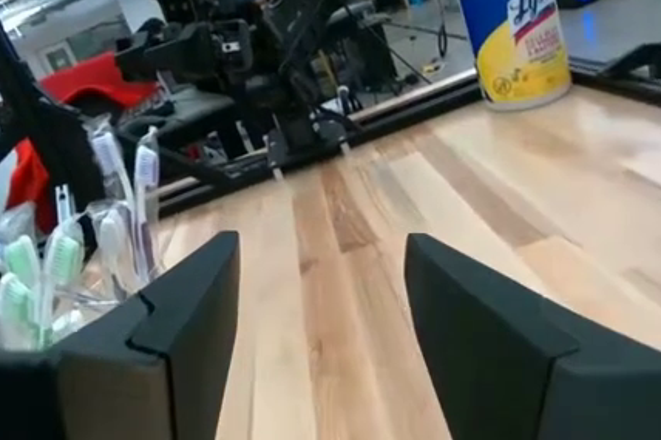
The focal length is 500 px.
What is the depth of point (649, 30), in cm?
324.7
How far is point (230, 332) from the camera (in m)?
0.096
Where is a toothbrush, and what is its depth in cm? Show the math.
Location: (19, 252)
Edges: (17, 239), (27, 284)
Span in pixels = sqrt((27 - 17)^2 + (284 - 239)^2) = 46 px
Real span ≈ 2.8 cm
Depth = focal length * real span / span in pixels = 500 * 2.8 / 46 = 30.4 cm
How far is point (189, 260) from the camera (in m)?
0.090
